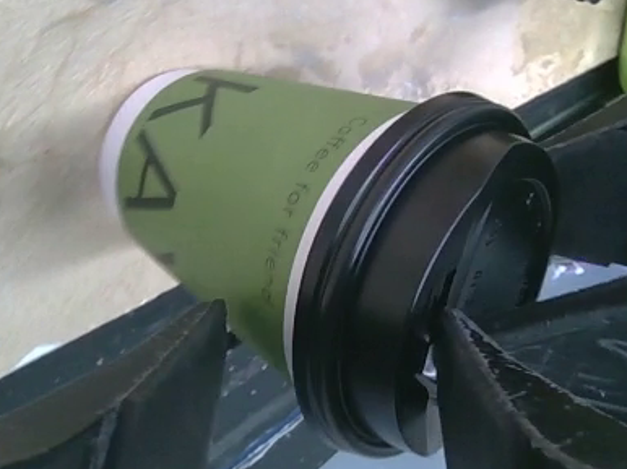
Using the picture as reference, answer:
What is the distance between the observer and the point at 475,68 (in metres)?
0.35

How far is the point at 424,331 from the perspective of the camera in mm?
130

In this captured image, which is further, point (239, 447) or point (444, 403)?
point (239, 447)

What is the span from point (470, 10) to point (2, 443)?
12.26 inches

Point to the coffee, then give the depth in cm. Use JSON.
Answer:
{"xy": [239, 205], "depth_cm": 14.9}

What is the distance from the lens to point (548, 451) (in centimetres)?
6.6

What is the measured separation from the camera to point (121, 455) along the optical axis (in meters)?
0.09

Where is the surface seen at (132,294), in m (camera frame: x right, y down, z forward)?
(-0.063, 0.021, 0.227)

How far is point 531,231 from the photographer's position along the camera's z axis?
0.516 ft

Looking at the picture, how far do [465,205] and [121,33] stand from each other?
4.74 inches

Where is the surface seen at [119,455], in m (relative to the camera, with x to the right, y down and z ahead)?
(-0.026, 0.029, 0.087)

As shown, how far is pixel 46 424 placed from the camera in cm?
8.2

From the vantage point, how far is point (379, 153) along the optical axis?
0.13 m

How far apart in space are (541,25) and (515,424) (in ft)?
1.22

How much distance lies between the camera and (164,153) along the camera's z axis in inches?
6.81

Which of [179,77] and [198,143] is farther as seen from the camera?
[179,77]

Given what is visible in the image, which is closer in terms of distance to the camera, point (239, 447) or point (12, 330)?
point (12, 330)

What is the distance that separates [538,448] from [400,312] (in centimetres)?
5.8
